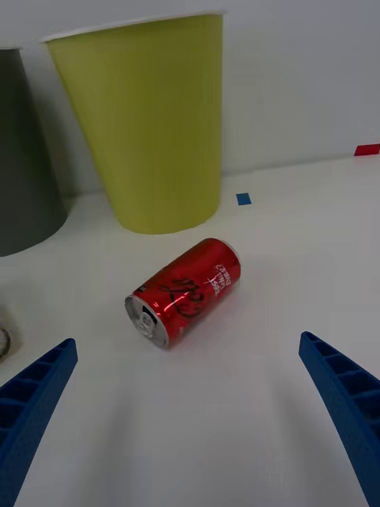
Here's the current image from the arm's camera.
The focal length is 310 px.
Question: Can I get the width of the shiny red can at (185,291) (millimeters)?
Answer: Best guess: 57mm.

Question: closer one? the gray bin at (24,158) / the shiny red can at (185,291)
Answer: I'd say the shiny red can.

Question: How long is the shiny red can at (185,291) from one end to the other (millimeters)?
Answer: 112mm.

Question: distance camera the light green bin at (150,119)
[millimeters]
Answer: It's about 327mm away.

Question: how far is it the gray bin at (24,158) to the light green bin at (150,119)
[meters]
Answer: Around 0.181m.

